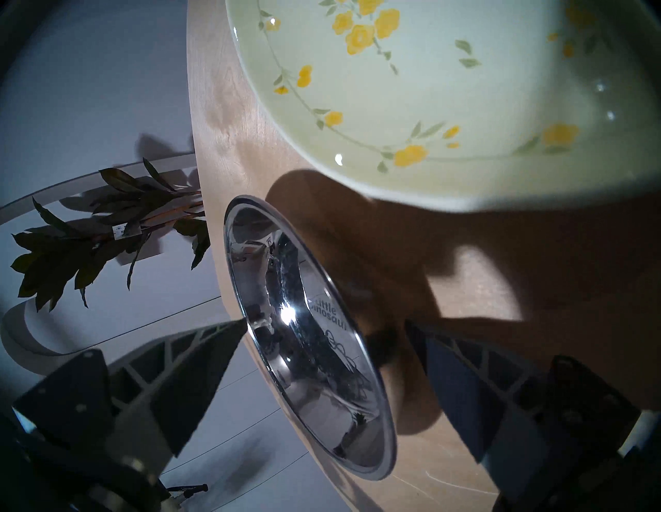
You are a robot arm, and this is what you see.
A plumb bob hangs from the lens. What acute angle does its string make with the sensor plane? 32°
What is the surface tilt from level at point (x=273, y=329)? 46°
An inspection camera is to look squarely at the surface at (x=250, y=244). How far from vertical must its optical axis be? 61°
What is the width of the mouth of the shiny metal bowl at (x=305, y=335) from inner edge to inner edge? 17.7 centimeters
